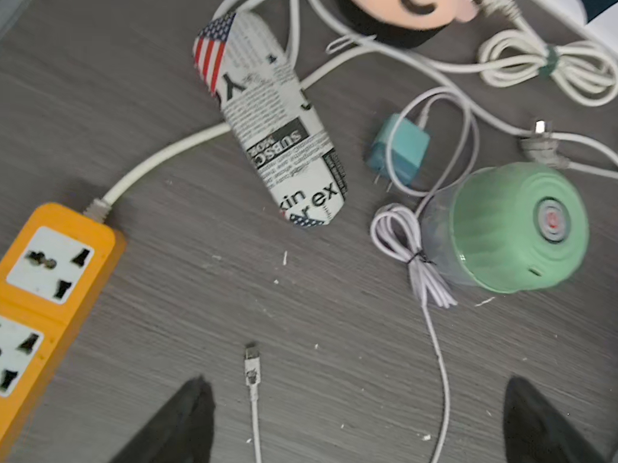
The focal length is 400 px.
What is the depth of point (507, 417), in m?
0.092
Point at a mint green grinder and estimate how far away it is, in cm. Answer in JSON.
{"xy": [505, 228], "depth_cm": 25.0}
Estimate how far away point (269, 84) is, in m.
0.276
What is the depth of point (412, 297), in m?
0.338
